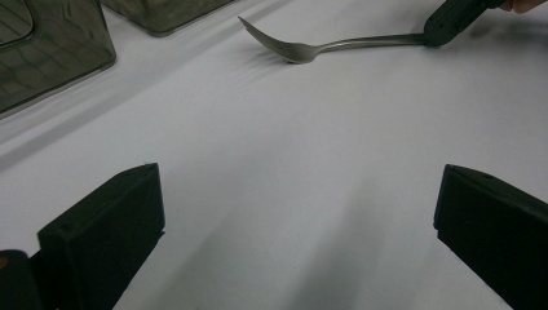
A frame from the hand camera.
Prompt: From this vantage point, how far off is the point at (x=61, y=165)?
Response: about 13.4 centimetres

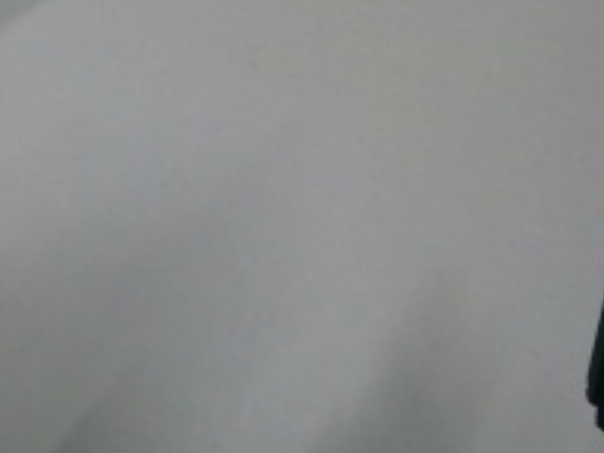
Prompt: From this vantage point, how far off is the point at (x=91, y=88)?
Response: about 17.6 centimetres

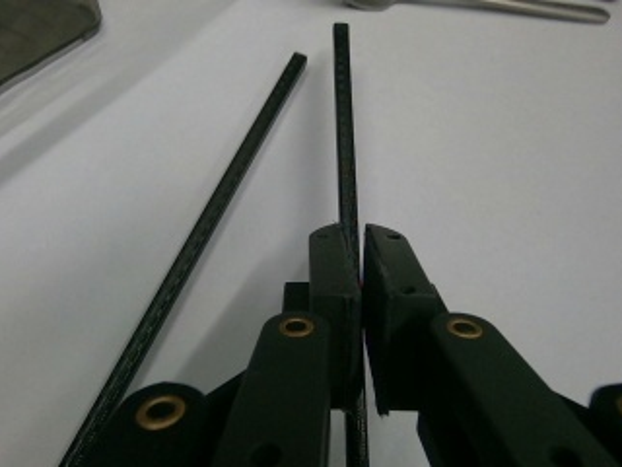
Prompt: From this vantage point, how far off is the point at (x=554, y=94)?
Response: about 20.2 centimetres

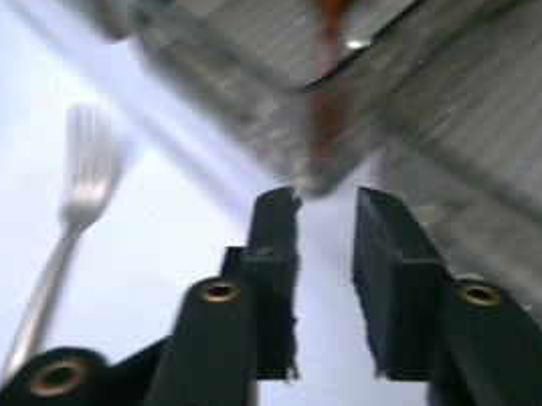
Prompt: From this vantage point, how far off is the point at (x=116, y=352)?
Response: about 19.0 centimetres

